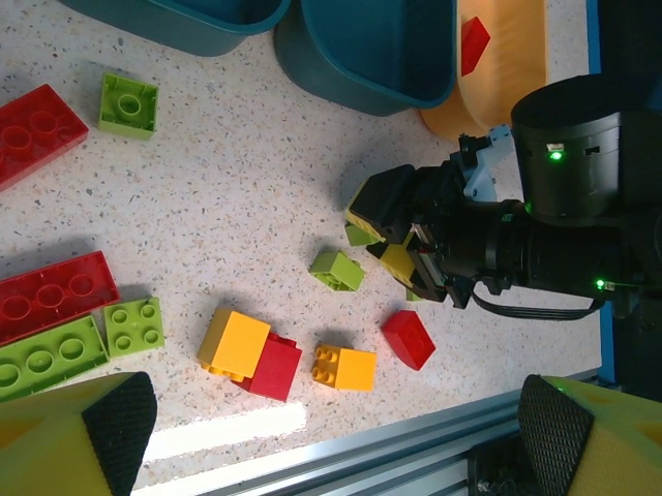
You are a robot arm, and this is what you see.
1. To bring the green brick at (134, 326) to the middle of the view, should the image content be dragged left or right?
Right
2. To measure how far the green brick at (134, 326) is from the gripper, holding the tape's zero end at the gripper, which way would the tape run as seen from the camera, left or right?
Left
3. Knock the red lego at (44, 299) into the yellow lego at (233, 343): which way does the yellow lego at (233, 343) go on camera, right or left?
Right
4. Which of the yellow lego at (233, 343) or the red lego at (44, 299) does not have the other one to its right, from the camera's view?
The yellow lego
